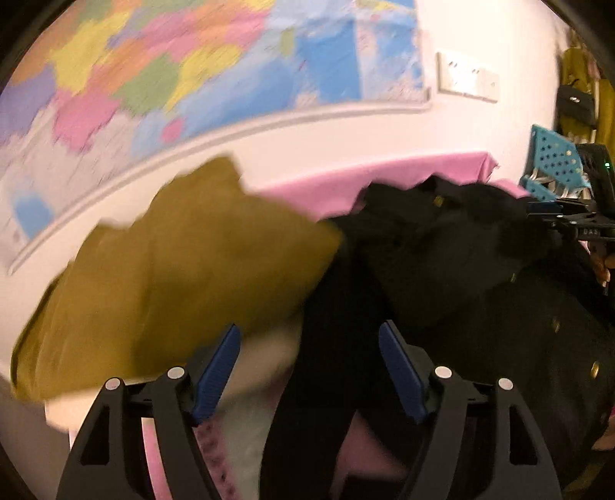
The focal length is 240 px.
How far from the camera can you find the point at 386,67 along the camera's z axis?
9.90 inches

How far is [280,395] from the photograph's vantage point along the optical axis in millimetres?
162

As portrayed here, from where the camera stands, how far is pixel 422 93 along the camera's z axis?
0.952 feet

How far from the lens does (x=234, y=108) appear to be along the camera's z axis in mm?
253

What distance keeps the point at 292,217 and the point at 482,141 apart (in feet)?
1.774

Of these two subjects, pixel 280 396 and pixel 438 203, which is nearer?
pixel 280 396

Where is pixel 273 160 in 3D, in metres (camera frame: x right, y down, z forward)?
(-0.046, -0.151, 0.322)

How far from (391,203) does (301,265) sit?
0.678 ft

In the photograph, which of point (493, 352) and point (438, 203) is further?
point (438, 203)

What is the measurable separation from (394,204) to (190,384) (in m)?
0.316

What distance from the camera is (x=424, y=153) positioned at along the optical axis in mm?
377

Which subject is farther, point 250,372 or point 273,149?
point 273,149

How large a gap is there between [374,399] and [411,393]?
96mm

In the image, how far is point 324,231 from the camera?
7.19 inches

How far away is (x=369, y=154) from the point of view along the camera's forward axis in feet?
1.164

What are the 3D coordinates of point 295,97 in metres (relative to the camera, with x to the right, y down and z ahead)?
(-0.014, -0.227, 0.265)

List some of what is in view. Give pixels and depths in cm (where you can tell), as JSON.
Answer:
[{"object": "olive garment", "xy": [173, 277]}, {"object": "pink bed", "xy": [315, 190], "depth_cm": 35.0}]

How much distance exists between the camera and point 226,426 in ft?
0.472
